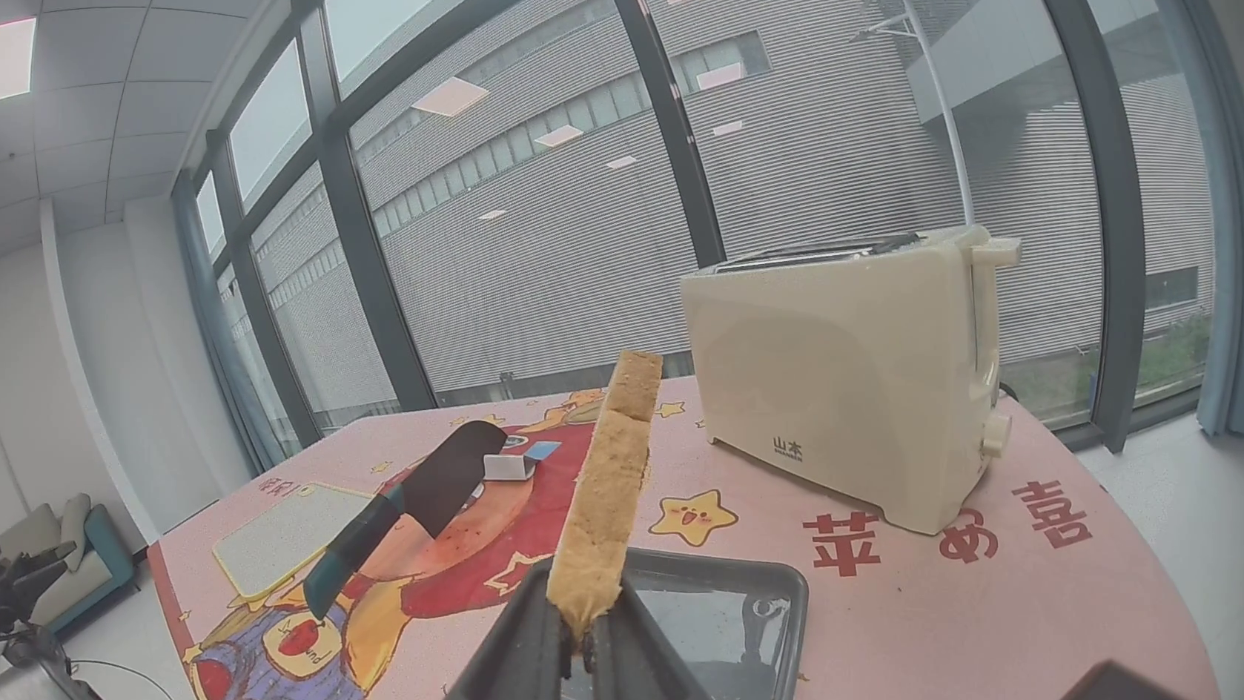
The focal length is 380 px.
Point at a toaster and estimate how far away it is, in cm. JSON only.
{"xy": [844, 365], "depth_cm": 19.7}
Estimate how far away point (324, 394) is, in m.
2.36
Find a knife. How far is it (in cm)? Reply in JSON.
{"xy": [439, 484], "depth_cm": 34.8}
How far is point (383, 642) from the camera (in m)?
0.21
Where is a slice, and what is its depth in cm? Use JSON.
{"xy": [588, 563], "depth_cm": 7.1}
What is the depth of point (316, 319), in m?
2.11
